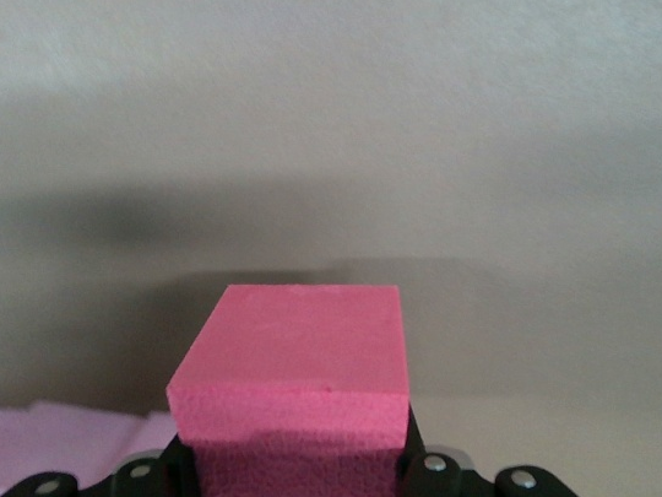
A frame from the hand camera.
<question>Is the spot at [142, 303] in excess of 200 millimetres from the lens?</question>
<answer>Yes</answer>
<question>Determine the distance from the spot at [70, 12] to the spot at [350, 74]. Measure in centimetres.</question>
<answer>12.5 centimetres</answer>
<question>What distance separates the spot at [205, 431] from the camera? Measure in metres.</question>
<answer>0.119 metres</answer>
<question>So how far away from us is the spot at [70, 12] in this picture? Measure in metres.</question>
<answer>0.206 metres</answer>
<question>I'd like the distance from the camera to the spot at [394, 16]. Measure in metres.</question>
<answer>0.198 metres</answer>
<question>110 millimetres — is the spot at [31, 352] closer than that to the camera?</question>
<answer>No</answer>
